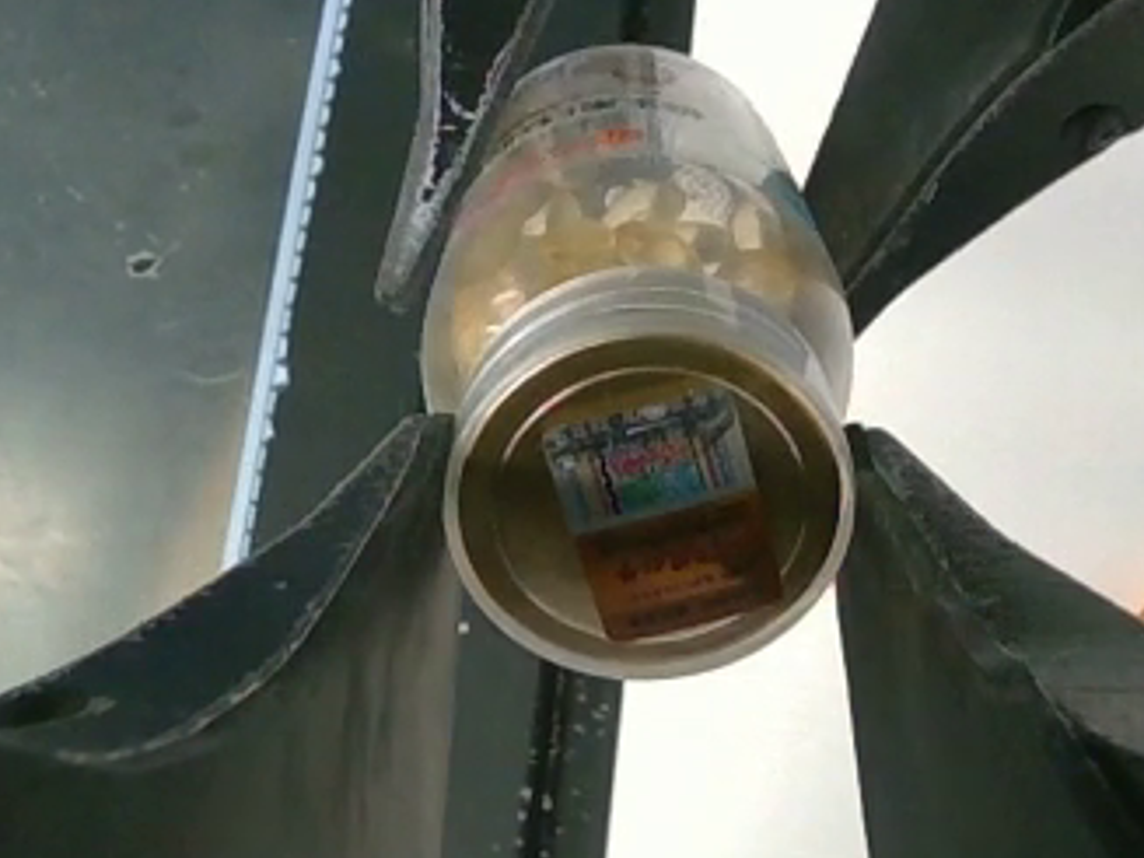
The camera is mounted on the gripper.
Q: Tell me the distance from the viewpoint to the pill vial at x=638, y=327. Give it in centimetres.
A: about 12.7 centimetres
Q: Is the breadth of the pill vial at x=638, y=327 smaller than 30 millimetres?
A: no
